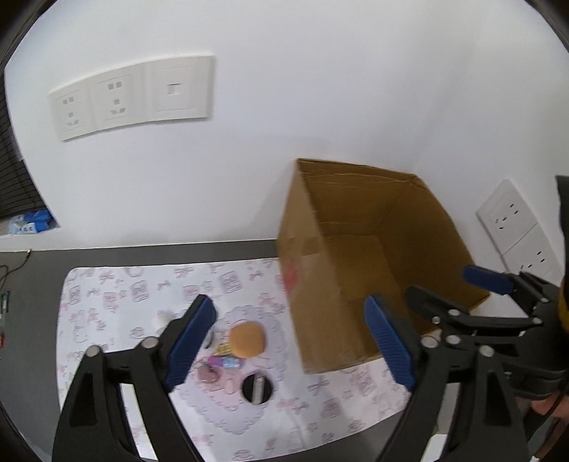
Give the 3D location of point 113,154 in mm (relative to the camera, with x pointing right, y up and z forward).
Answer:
(-246, 112, 239)

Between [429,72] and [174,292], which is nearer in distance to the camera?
[429,72]

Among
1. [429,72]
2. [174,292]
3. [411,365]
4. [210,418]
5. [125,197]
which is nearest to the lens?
[411,365]

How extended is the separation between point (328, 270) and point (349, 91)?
0.764 ft

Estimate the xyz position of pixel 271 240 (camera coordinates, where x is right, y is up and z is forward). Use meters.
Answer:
(-0.029, -0.020, 0.486)

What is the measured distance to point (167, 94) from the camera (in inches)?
7.88

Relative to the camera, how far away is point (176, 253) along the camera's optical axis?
42.0cm

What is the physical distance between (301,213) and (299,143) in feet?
0.340

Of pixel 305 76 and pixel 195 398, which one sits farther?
pixel 195 398

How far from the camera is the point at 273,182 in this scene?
35.9 centimetres

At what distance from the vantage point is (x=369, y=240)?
1.691 ft

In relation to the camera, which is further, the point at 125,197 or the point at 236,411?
the point at 125,197

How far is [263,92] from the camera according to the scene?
9.26 inches

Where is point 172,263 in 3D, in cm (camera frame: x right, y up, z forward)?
(-22.3, -6.4, 40.4)

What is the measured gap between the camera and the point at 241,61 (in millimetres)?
197

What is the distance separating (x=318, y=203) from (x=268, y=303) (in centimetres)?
20.7

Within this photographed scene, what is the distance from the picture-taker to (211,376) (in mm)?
293

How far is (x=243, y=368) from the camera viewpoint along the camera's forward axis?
1.030 feet

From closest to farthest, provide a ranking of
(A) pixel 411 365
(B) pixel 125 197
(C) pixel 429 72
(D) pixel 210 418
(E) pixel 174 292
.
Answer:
1. (A) pixel 411 365
2. (C) pixel 429 72
3. (D) pixel 210 418
4. (B) pixel 125 197
5. (E) pixel 174 292

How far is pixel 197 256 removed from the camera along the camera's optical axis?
0.426 m

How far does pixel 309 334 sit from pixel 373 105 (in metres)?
0.341

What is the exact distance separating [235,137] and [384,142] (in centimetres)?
23.8

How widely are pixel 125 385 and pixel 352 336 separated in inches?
14.86
